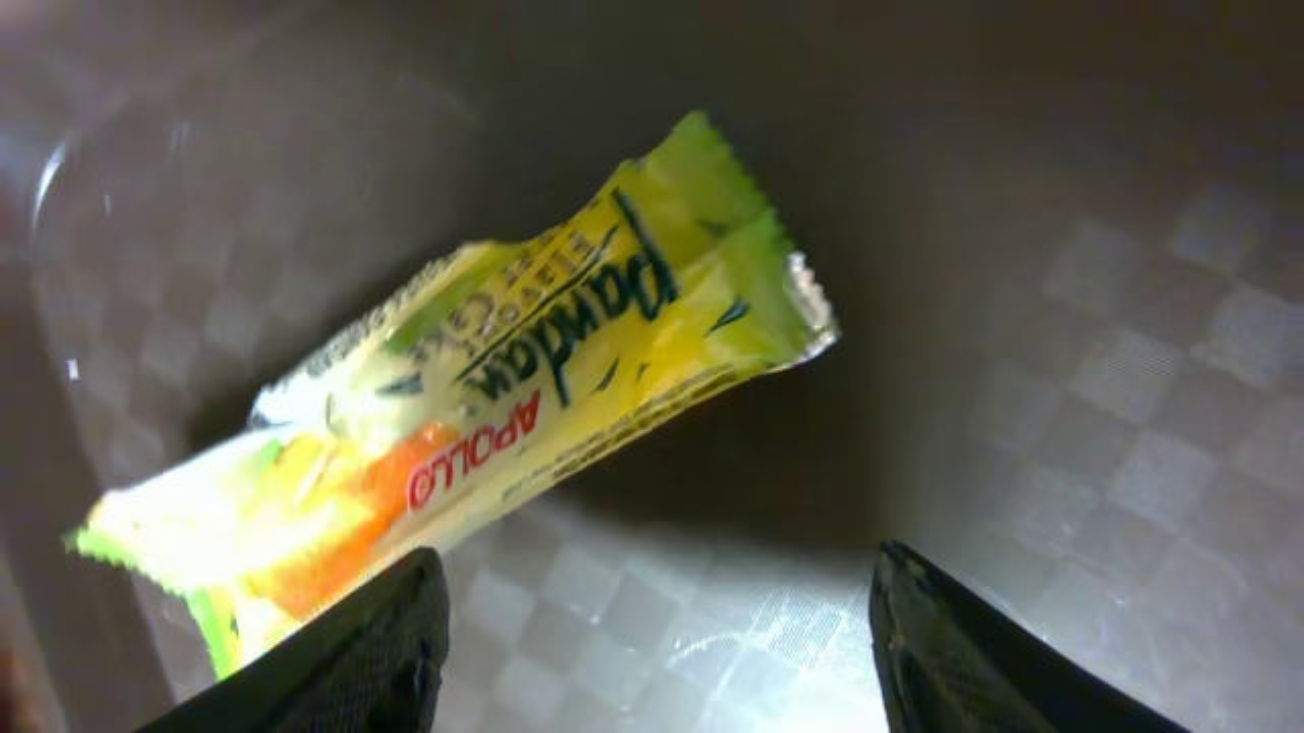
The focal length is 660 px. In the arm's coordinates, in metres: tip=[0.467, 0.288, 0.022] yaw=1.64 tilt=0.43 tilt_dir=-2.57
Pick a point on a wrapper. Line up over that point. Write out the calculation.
Wrapper: at (551, 343)
Going straight down, the gripper lands at: (677, 547)
Error right in the image ≈ -0.015 m
Error up in the image ≈ 0.037 m
Image right, in the arm's axes = (cos(yaw), sin(yaw)) = (cos(1.64), sin(1.64)) = (-0.069, 0.998)
Image up, in the arm's axes = (-sin(yaw), cos(yaw)) = (-0.998, -0.069)
Move = error right × image right + error up × image up = -0.015 × (-0.069, 0.998) + 0.037 × (-0.998, -0.069) = (-0.036, -0.018) m
Target = tip + move = (0.467, 0.288) + (-0.036, -0.018) = (0.431, 0.270) m
Length of the move = √((-0.036)² + (-0.018)²) = 0.040 m
Already lined up (within 0.02 m)? 0.040 ≥ 0.02, so no
